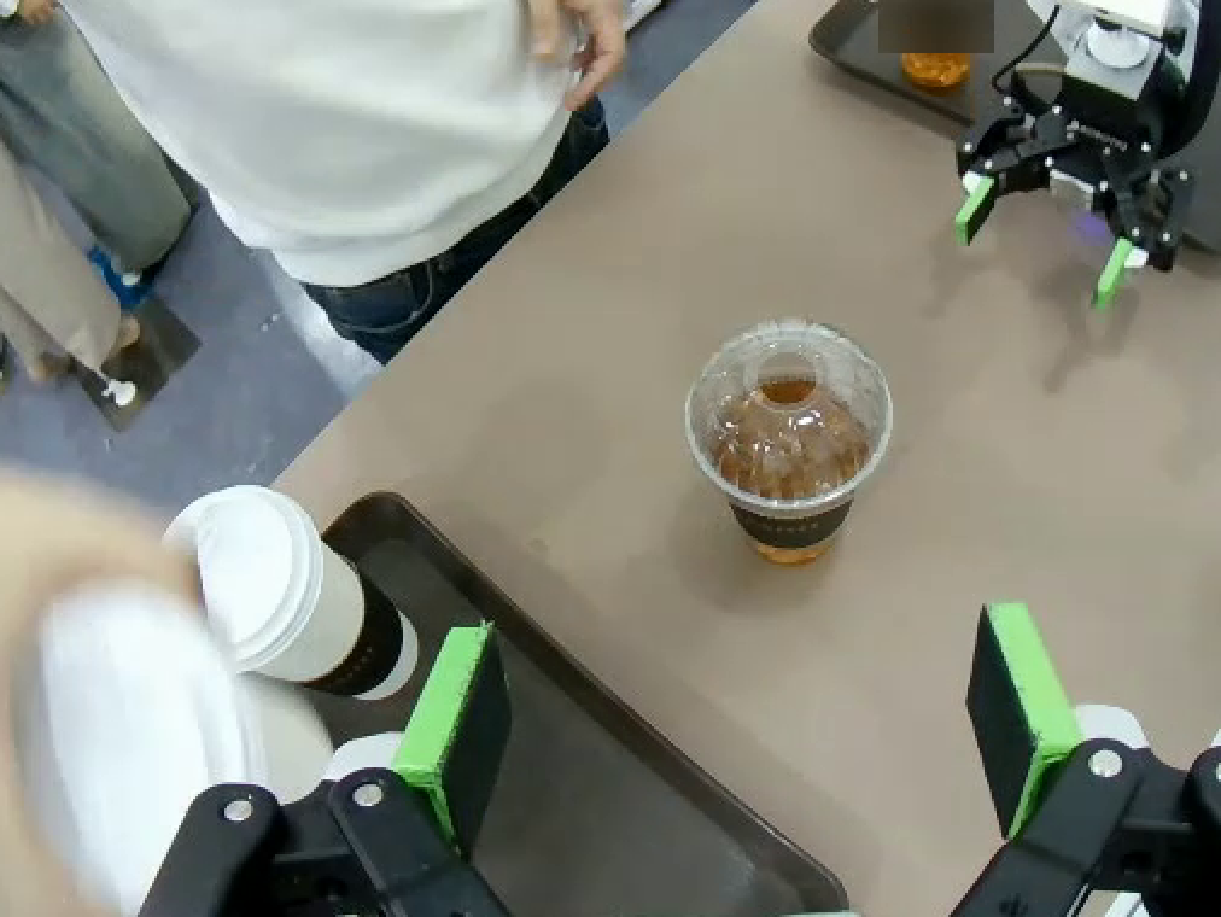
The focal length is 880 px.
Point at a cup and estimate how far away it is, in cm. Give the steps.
Pixel: (787, 416)
Edges: (696, 384), (864, 480)
Span in pixels = sqrt((864 - 696)^2 + (480 - 384)^2) = 193 px
Physical span ≈ 8.8 cm
Depth = focal length * physical span / span in pixels = 880 * 8.8 / 193 = 40.1 cm
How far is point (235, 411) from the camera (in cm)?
179.1
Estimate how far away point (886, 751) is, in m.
0.427
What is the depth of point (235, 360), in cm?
185.9
